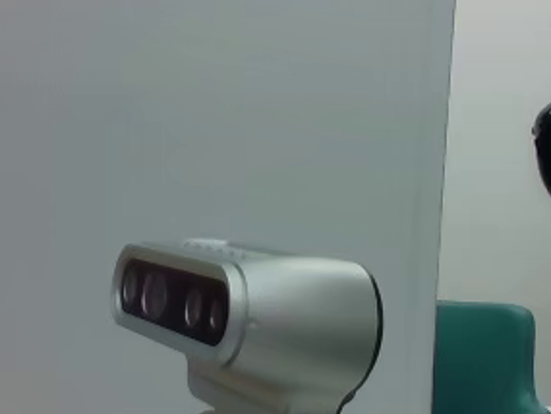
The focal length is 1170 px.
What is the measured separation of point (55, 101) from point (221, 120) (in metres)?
0.12

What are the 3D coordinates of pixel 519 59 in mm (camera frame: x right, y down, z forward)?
(514, -313, 2524)

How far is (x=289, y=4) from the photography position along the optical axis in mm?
805

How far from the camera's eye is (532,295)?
2451mm

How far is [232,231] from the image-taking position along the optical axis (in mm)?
797

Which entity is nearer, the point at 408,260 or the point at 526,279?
the point at 408,260

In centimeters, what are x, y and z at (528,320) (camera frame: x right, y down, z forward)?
(38.9, 17.4, 182.9)

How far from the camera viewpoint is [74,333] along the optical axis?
0.80 m

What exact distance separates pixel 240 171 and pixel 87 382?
178 millimetres

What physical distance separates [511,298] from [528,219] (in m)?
0.17

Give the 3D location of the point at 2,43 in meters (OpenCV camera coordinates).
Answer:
(-0.192, -0.115, 0.826)

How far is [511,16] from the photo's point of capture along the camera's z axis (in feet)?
8.32

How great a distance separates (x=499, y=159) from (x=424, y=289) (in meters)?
1.77

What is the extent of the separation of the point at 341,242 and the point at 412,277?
0.05 meters

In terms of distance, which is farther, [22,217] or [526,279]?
[526,279]

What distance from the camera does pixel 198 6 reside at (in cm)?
81.2

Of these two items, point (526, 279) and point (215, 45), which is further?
point (526, 279)

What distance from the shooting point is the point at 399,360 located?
77.6 cm

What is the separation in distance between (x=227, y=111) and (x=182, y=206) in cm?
7.2

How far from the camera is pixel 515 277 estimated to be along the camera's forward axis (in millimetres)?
2456

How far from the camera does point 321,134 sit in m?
0.80
